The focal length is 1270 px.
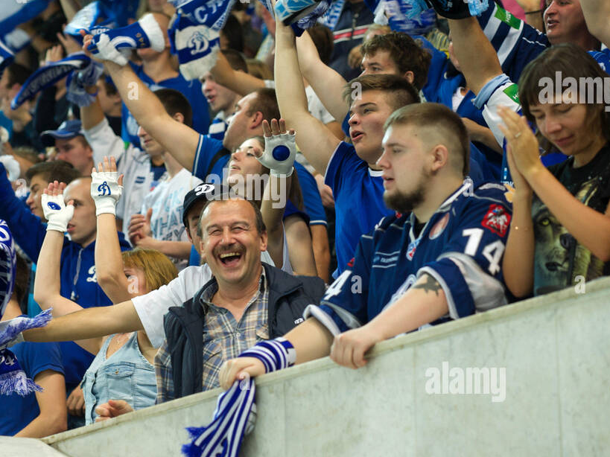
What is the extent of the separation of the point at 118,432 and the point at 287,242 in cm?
133

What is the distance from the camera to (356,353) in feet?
12.1

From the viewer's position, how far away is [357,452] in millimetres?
3780

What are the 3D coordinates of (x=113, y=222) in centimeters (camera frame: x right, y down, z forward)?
(-83, -3, 549)

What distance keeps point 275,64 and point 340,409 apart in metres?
2.20

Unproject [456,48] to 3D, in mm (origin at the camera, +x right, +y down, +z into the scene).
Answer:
(598, -712, 5038)

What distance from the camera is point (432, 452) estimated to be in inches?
141

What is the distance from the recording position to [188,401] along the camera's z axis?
166 inches

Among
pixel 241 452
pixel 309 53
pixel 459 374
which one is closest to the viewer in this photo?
pixel 459 374

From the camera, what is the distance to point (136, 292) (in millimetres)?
5493

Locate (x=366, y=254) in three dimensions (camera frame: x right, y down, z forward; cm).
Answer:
(21, 9, 429)

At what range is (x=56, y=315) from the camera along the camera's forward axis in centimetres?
545

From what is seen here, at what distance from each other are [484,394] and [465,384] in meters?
0.06

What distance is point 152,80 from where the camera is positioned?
8.34 meters

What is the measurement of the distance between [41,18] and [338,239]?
302 inches

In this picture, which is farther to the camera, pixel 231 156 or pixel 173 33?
pixel 173 33

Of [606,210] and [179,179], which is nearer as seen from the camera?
[606,210]

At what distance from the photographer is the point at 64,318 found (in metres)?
4.95

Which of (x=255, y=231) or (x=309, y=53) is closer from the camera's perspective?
(x=255, y=231)

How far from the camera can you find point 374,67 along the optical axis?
18.6 feet

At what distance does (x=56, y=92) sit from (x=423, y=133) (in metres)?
6.30

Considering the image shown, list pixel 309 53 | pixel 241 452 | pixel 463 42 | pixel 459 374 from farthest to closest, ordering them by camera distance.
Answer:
pixel 309 53 > pixel 463 42 > pixel 241 452 > pixel 459 374

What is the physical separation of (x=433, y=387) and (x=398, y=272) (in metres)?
0.63
